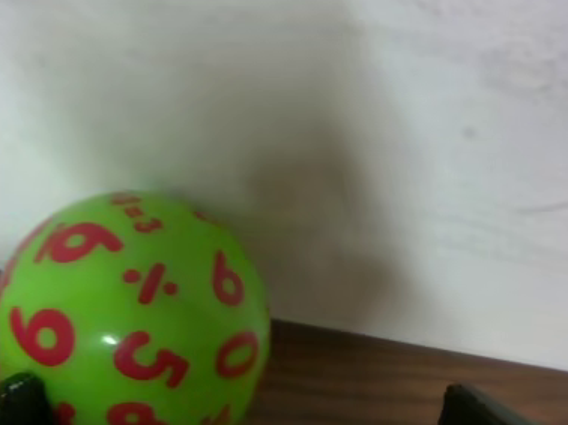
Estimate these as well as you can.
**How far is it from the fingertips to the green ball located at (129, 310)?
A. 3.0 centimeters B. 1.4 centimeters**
A.

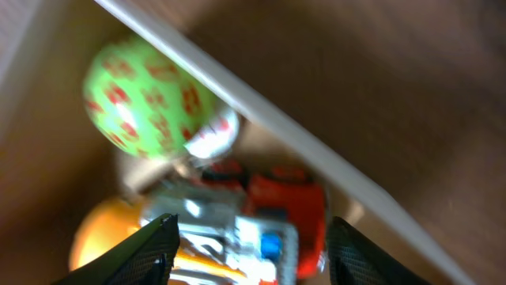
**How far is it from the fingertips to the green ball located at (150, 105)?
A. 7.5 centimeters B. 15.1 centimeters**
A.

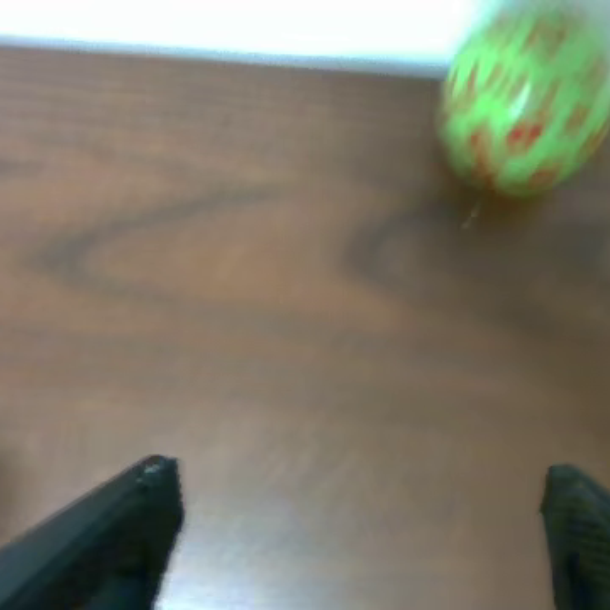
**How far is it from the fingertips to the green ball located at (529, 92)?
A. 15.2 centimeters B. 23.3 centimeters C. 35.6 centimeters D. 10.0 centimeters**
A.

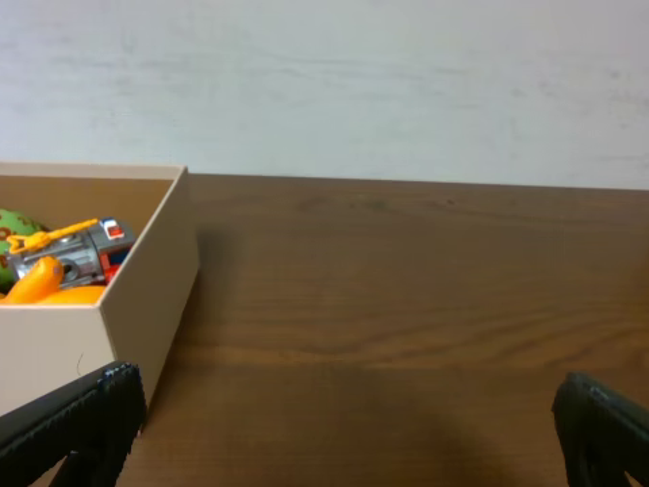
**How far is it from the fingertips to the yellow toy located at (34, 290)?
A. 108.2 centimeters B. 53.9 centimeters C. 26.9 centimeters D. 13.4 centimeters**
C.

